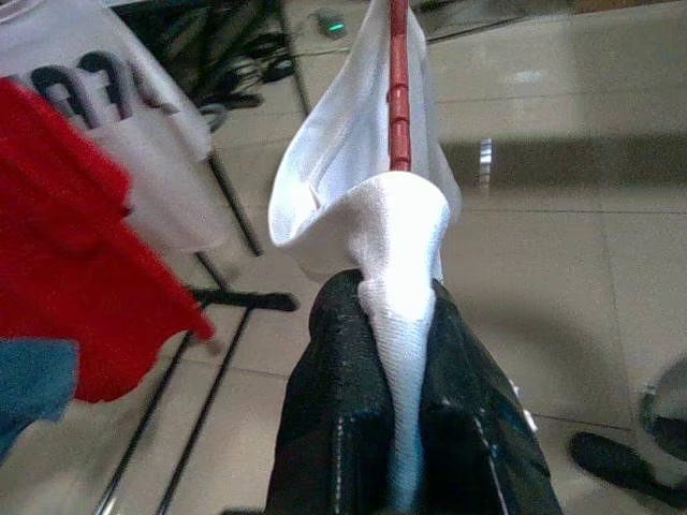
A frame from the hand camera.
Comparing the spot at (74, 238) with the spot at (164, 493), the object at greater depth is the spot at (164, 493).
Of the spot at (165, 270) and the spot at (19, 239), the more remote from the camera is the spot at (165, 270).
With the spot at (116, 90) set to zero depth, the spot at (175, 219) sits at 18.6 cm.
